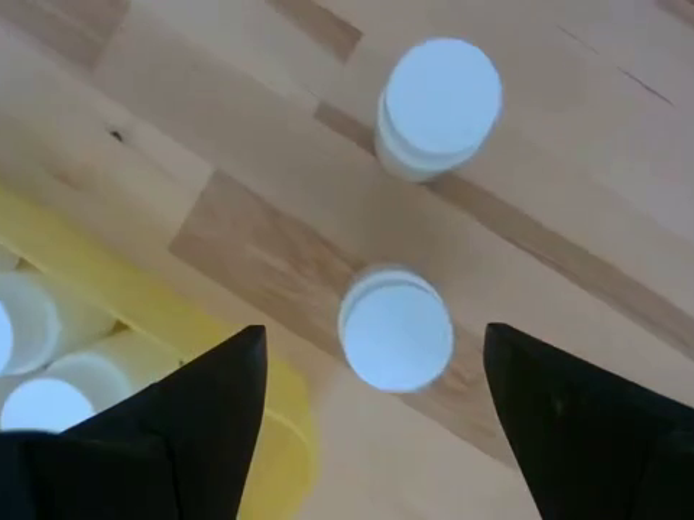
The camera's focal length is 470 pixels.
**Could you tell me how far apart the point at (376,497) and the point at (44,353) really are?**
Approximately 162 millimeters

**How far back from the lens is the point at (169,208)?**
Approximately 221 millimeters

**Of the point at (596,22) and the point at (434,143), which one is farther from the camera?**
The point at (596,22)

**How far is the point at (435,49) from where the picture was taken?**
Approximately 143 millimeters

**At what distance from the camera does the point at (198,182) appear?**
Approximately 219 millimeters

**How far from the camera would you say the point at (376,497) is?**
Approximately 228 millimeters

